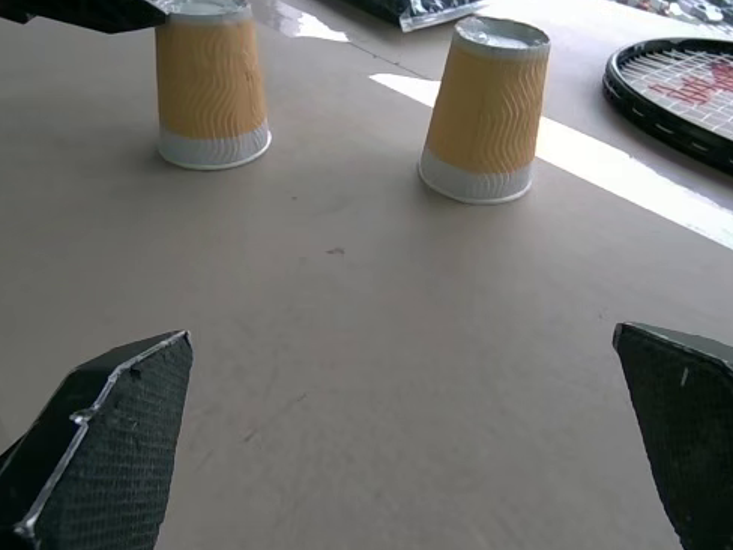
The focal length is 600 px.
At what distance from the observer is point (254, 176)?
1.149ft

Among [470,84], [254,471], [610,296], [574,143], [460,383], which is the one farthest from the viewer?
[574,143]

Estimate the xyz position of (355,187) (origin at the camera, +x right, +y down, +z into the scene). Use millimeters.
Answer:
(-7, -52, 348)

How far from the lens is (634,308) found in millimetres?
275

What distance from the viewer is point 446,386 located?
23.3 cm

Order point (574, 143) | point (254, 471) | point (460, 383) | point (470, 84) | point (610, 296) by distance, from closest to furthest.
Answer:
point (254, 471) → point (460, 383) → point (610, 296) → point (470, 84) → point (574, 143)

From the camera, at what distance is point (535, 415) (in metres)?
0.22

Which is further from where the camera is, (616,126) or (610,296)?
(616,126)

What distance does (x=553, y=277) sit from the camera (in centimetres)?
29.2

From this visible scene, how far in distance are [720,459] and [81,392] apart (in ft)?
0.26

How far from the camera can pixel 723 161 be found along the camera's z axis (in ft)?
1.28

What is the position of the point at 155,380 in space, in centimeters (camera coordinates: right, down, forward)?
(-3.1, 1.6, 8.5)

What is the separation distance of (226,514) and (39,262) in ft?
0.54

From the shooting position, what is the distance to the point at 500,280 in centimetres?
28.8

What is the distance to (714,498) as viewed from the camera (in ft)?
0.25

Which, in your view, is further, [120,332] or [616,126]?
[616,126]

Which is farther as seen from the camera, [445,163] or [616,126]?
[616,126]

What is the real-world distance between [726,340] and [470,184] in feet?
0.49

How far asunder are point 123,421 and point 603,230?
0.30 meters

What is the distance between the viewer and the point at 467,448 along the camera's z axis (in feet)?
0.69

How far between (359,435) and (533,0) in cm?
63.9

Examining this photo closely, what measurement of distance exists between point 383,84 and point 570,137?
149mm

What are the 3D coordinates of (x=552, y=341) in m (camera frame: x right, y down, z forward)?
(0.080, 0.029, 0.256)
